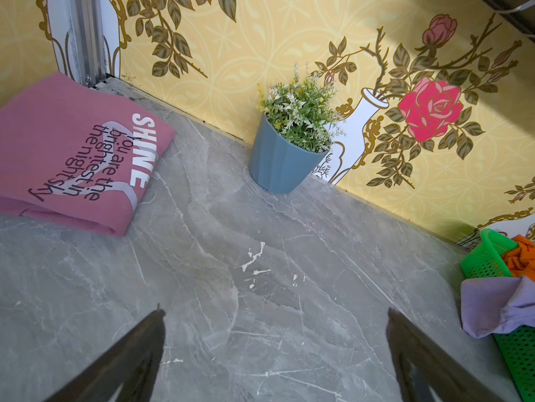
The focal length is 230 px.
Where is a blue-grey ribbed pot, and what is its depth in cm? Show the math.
Position in the image: (282, 163)
Endpoints: (254, 144), (306, 176)
Span in pixels = √((306 − 254)² + (176 − 144)²) = 61 px
True span ≈ 10.8 cm
Distance = focal length × true span / span in pixels = 230 × 10.8 / 61 = 40.7 cm
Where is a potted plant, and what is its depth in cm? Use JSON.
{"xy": [298, 127], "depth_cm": 37.5}
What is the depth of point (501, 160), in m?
0.504
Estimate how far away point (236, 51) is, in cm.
42.8
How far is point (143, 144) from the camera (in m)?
0.341
